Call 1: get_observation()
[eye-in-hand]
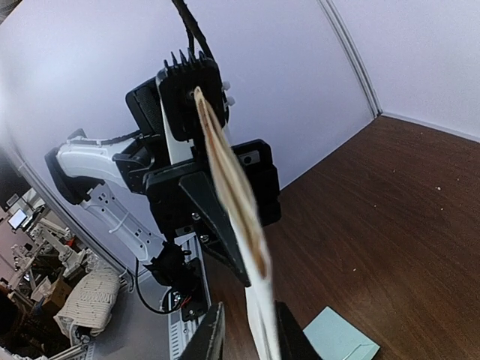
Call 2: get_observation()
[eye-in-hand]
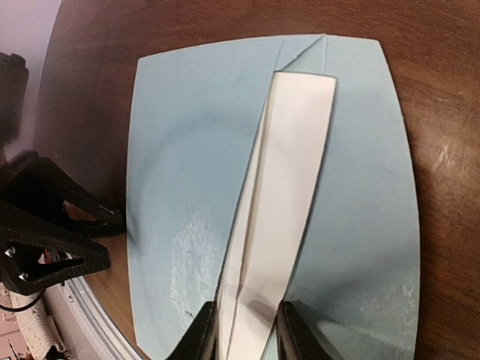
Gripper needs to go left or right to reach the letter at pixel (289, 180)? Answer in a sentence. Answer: With respect to the fingers, the letter at pixel (289, 180) is located on the right.
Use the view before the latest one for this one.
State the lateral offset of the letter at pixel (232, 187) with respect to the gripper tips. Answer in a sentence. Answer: With respect to the gripper tips, the lateral displacement of the letter at pixel (232, 187) is 8 millimetres left.
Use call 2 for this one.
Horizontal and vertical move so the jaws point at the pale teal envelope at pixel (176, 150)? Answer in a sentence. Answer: The lateral and vertical move bringing the gripper in line with the pale teal envelope at pixel (176, 150) is 34 millimetres left and 52 millimetres up.
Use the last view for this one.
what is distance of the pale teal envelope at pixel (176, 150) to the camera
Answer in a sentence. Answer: Relative to the camera, the pale teal envelope at pixel (176, 150) sits at a depth of 119 millimetres.
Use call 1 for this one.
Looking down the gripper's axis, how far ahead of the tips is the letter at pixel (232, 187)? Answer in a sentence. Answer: Counting only the direction the gripper points, the letter at pixel (232, 187) is ahead of the jaw tips by 69 millimetres.
